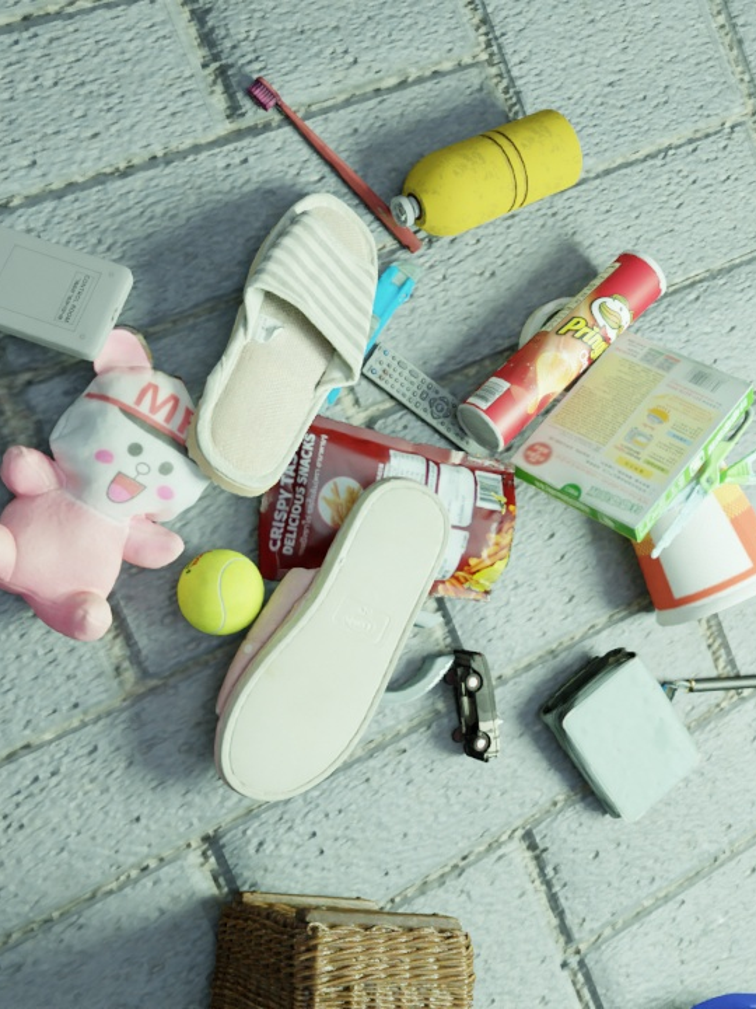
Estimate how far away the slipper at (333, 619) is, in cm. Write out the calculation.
Edge pixels: (406, 480), (247, 797)
Actual span across the line of sight ≈ 27.3 cm
Span in pixels = √((406 − 247)² + (797 − 480)²) = 355 px
Focal length ≈ 1280 px
Distance = focal length × actual span / span in pixels = 1280 × 27.3 / 355 = 98.4 cm
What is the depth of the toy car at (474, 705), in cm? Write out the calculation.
Edge pixels: (463, 649), (482, 761)
Actual span across the line of sight ≈ 9.5 cm
Span in pixels = √((482 − 463)² + (761 − 649)²) = 114 px
Distance = focal length × actual span / span in pixels = 1280 × 9.5 / 114 = 106.7 cm
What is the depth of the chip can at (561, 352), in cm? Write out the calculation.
Edge pixels: (468, 434), (646, 257)
Actual span across the line of sight ≈ 21.3 cm
Span in pixels = √((646 − 468)² + (434 − 257)²) = 251 px
Distance = focal length × actual span / span in pixels = 1280 × 21.3 / 251 = 108.6 cm
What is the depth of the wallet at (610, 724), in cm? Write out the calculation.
Edge pixels: (579, 670), (668, 792)
Actual span across the line of sight ≈ 13.2 cm
Span in pixels = √((668 − 579)² + (792 − 670)²) = 151 px
Distance = focal length × actual span / span in pixels = 1280 × 13.2 / 151 = 111.9 cm
